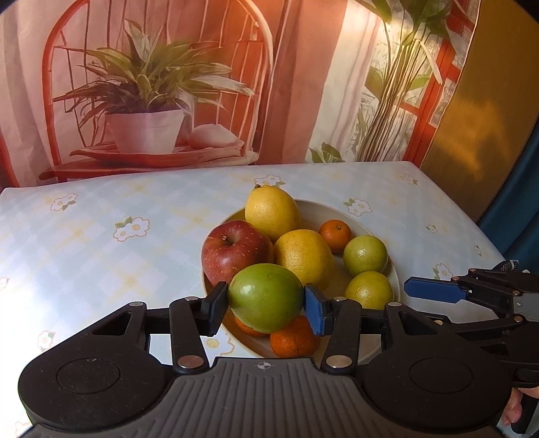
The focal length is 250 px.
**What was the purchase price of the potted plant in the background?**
The price of the plant cannot be determined from the photo.

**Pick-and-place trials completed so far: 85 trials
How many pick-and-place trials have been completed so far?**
So far, 85 trials have been completed.

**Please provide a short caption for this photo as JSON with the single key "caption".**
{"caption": "A black gripper holding a piece of fruit above a plate of assorted fruit on a table"}

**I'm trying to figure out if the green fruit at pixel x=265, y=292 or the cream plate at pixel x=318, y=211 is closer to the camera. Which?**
The green fruit

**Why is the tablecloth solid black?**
It is pale, not black.

